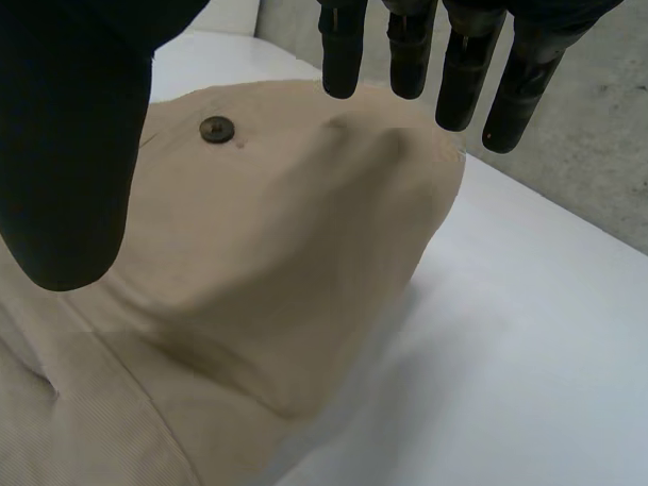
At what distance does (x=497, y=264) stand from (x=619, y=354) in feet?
0.402

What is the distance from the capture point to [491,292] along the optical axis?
35.3 cm

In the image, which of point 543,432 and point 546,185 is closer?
point 543,432

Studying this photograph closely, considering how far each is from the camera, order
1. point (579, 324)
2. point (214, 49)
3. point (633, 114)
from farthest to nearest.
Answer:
point (214, 49), point (633, 114), point (579, 324)

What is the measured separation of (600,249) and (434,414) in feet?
1.278

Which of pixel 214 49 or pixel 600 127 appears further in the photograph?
pixel 214 49

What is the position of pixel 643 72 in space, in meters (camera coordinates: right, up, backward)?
(0.377, 0.201, -0.488)

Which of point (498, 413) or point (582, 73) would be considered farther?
point (582, 73)

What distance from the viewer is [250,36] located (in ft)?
2.907

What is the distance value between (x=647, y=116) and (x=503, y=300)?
0.342 m

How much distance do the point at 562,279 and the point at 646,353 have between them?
0.304 feet

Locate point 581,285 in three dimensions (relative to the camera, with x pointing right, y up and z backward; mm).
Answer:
(261, -43, -420)

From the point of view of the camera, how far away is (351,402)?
0.235 m

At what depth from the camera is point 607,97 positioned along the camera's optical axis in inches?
20.39

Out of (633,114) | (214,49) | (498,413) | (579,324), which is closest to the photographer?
(498,413)

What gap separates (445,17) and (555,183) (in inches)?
11.73

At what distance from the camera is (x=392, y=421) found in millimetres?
231

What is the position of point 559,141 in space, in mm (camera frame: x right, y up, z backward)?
(321, 138, -566)

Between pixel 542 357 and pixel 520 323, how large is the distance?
0.104 feet

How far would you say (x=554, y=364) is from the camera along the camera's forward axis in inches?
12.21

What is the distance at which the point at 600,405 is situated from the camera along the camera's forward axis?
0.964 feet

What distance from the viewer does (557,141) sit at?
0.569 metres

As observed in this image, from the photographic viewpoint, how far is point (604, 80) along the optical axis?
515 mm
